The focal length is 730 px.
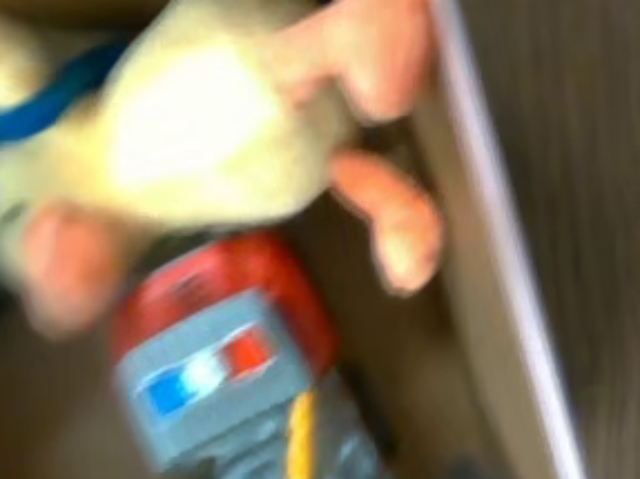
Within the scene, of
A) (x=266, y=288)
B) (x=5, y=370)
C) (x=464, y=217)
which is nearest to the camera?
(x=464, y=217)

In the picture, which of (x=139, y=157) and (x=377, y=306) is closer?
(x=139, y=157)

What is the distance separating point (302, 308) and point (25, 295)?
10.5 centimetres

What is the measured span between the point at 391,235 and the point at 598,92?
111 millimetres

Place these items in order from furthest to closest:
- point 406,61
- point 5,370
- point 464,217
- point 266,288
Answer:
1. point 5,370
2. point 266,288
3. point 464,217
4. point 406,61

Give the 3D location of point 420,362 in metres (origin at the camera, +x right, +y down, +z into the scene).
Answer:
(0.034, 0.042, 0.247)

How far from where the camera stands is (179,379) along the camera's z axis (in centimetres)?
17.4

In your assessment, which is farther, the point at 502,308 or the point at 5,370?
the point at 5,370

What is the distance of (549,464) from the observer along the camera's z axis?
0.162m

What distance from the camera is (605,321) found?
249mm

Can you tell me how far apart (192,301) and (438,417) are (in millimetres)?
101

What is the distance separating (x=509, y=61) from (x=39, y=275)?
0.545ft

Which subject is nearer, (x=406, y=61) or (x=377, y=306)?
(x=406, y=61)

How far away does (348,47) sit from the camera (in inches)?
5.97

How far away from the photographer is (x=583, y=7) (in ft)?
0.814

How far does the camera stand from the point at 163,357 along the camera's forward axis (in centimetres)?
17.6

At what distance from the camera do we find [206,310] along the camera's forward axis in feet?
0.592

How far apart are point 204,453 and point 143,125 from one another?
0.267 ft

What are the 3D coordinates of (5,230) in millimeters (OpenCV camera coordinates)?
(-88, -3, 203)

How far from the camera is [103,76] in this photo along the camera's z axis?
196mm

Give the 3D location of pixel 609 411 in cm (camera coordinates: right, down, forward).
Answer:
(10.1, 6.0, 24.9)

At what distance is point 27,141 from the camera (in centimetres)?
19.8
